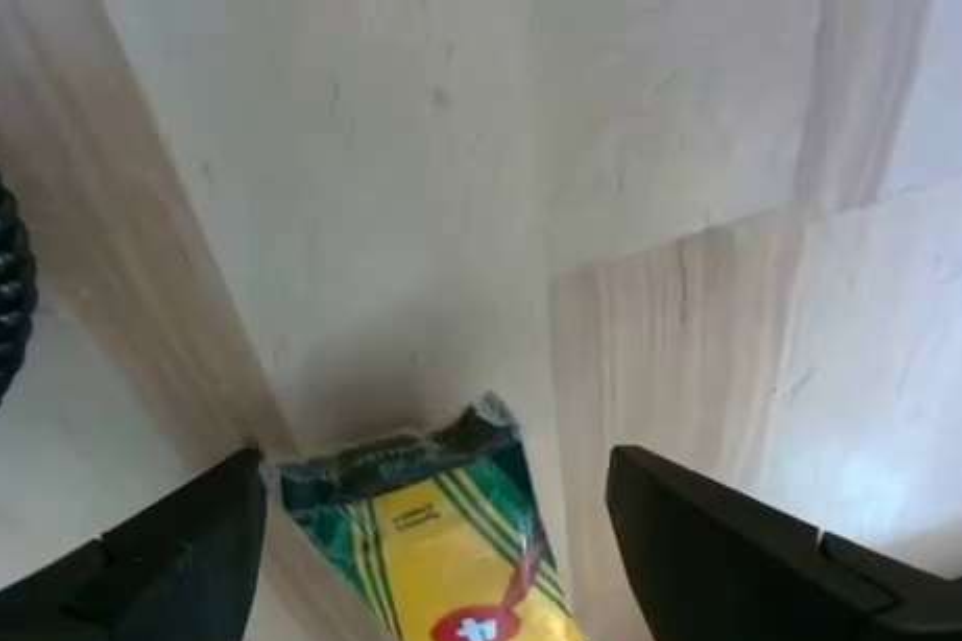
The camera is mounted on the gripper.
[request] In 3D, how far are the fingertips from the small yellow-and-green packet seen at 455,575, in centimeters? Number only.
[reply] 1.4
